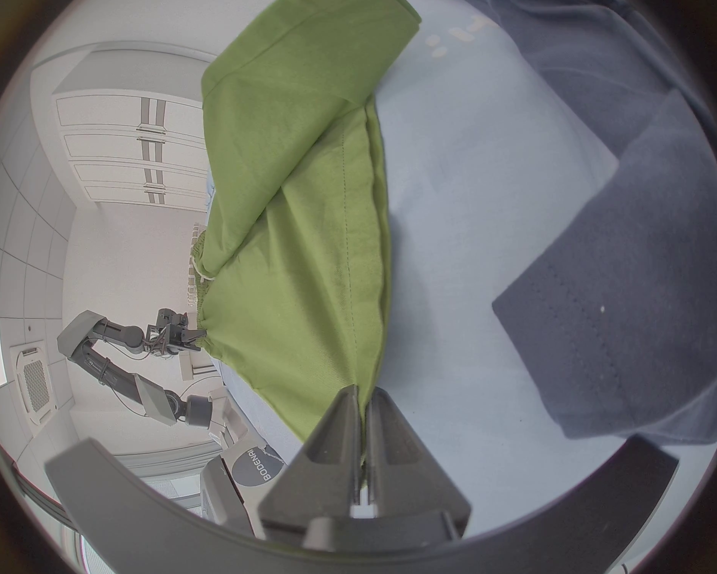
### From the camera's point of view, which is nearer: the spot at [230, 377] or the spot at [314, 366]?
The spot at [314, 366]

### i need the depth for the spot at [315, 310]
Use inches.
4.7 in

### How far into the scene is the spot at [472, 270], counting from the camera (inches)?
2.6 in

### Camera-to-spot at [233, 166] range (inches)?
5.0 in

### What's the z-distance of the spot at [269, 116] from the camera (inches)?
3.9 in

### Looking at this photo, what's the depth of the spot at [445, 202] (inches)?
2.8 in

